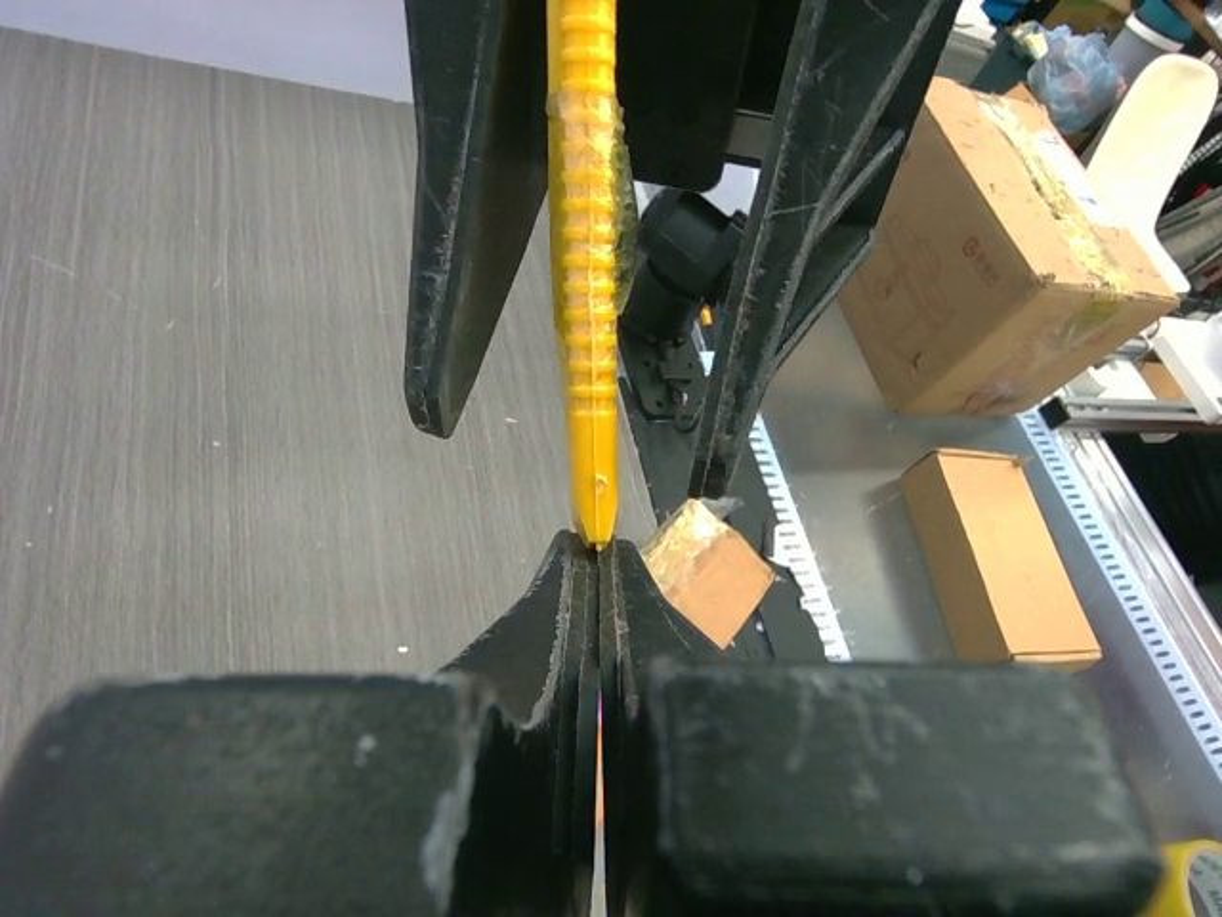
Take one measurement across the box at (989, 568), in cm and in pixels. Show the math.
Actual size ≈ 10.3 cm
Edge pixels: (938, 590), (1050, 542)
Size in the image = √((1050 - 938)² + (590 - 542)²) = 122 px
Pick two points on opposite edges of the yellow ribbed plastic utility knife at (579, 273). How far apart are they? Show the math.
Actual size ≈ 1.0 cm
Edge pixels: (552, 273), (617, 273)
Size in the image = 617 - 552 = 65 px
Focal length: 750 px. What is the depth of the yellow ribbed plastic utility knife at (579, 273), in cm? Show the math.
Distance from the camera = focal length × actual size / size in the image = 750 × 1.0 / 65 = 11.5 cm
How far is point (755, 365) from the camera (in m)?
0.109
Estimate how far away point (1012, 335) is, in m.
0.619
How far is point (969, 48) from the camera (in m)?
1.280
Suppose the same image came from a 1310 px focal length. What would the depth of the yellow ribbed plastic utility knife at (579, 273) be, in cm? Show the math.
Distance from the camera = focal length × actual size / size in the image = 1310 × 1.0 / 65 = 20.2 cm
